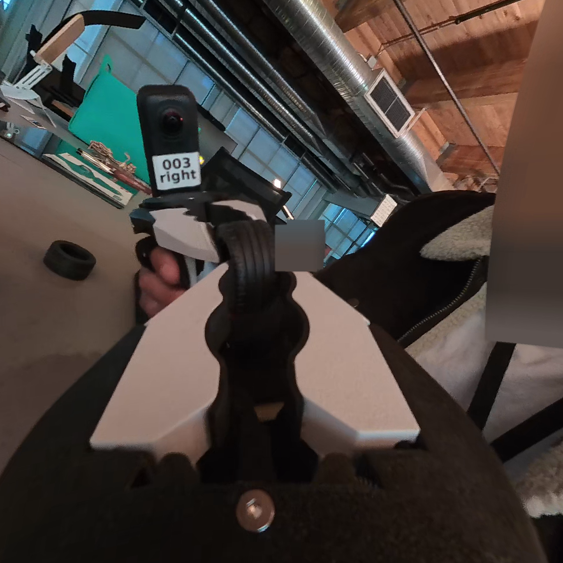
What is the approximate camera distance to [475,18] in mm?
3102

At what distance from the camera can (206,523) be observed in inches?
1.81

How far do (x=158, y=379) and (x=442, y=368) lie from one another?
298mm

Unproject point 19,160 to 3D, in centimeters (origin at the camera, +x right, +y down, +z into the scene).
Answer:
(-45.4, -20.4, 51.7)

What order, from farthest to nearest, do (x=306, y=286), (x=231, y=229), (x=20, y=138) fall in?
(x=20, y=138) > (x=231, y=229) > (x=306, y=286)

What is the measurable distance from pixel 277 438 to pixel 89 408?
0.24 meters

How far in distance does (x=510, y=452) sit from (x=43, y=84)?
3452 millimetres

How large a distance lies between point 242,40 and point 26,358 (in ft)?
19.52

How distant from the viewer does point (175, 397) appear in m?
0.07

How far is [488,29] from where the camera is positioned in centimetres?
309.8

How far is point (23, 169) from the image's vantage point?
49.5 cm

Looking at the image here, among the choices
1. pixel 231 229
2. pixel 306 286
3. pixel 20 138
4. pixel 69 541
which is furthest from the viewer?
pixel 20 138

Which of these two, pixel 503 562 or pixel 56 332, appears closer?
pixel 503 562

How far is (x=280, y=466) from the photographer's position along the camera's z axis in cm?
25.1

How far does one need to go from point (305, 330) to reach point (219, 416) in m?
0.04

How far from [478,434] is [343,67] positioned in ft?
13.59

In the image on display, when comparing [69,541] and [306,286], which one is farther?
[306,286]

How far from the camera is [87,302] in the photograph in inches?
11.54

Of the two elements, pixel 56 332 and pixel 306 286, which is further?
pixel 56 332

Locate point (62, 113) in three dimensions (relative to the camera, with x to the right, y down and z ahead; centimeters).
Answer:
(-158.9, -119.0, 219.0)

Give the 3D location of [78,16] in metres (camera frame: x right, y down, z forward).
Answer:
(-0.728, -0.929, 1.098)

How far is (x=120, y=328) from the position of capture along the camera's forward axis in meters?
0.29

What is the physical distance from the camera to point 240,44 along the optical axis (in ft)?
16.21
